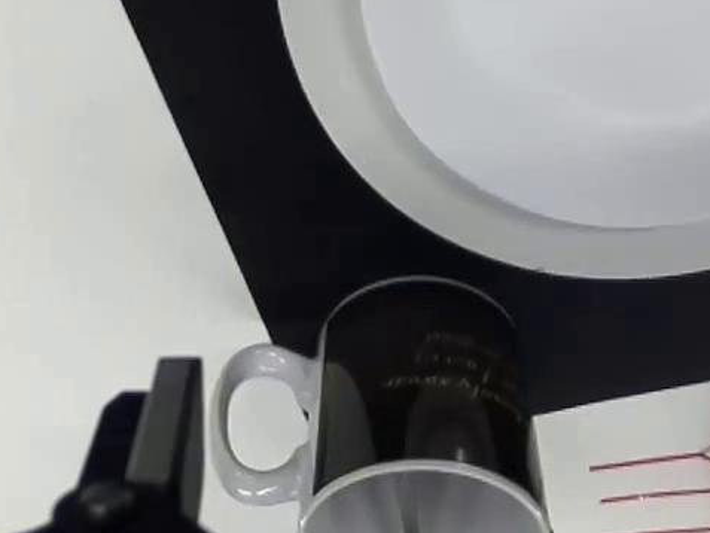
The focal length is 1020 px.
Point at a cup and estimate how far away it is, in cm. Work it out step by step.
Pixel: (414, 518)
Edge pixels: (224, 485), (533, 431)
Apparent size = √((533 - 224)² + (485 - 431)²) = 314 px
Real size ≈ 11.2 cm
Distance = focal length × real size / apparent size = 1020 × 11.2 / 314 = 36.4 cm
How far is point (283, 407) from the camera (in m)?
0.46
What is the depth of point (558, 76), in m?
0.34
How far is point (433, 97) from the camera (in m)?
0.34
